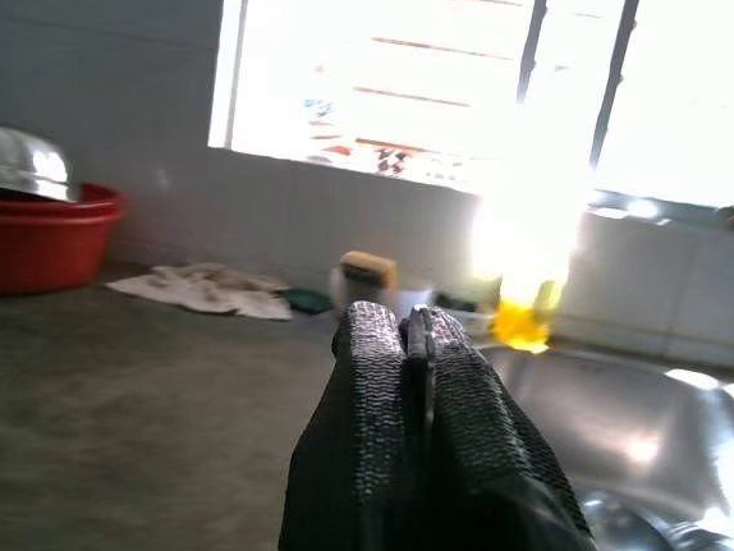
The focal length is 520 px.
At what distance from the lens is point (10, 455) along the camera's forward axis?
285 millimetres

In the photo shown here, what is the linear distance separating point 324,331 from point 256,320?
0.081m

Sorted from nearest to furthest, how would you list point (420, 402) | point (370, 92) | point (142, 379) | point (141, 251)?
1. point (420, 402)
2. point (142, 379)
3. point (141, 251)
4. point (370, 92)

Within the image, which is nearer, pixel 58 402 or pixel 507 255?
pixel 58 402

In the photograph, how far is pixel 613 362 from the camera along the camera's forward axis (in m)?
0.722

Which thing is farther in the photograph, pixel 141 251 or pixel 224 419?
pixel 141 251

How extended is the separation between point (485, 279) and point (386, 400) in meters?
0.716

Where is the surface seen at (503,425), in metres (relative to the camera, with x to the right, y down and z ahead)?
(0.016, 0.018, 0.063)

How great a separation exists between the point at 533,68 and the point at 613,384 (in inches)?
18.78

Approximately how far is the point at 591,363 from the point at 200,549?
0.614 metres

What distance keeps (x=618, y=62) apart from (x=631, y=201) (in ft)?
0.678

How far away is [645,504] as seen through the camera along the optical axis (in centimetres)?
70.1

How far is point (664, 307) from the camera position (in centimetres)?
76.9

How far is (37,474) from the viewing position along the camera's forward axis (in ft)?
0.896

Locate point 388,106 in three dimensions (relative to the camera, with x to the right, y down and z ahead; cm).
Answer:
(3.7, -29.9, 91.9)

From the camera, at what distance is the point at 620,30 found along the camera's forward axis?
29.96 inches

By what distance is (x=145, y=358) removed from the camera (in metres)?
0.445

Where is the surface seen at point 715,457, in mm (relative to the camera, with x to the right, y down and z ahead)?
(451, 235, 683)

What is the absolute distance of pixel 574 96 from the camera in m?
0.802

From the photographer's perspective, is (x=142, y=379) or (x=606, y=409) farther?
(x=606, y=409)

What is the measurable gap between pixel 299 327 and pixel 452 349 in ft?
1.752

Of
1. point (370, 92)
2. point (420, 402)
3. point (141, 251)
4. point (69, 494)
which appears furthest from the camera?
point (370, 92)

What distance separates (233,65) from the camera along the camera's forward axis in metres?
0.784
